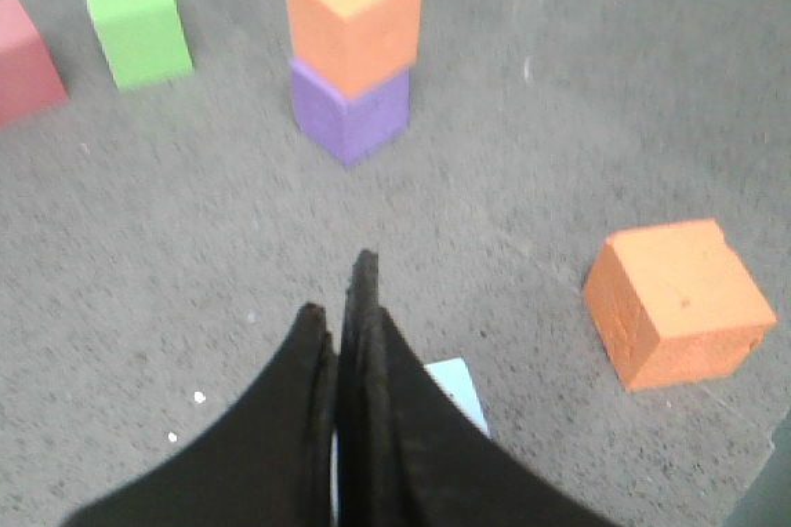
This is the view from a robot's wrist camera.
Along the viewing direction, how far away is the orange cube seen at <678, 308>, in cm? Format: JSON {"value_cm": 33.2}
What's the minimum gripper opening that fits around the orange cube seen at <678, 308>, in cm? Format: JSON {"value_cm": 8.0}
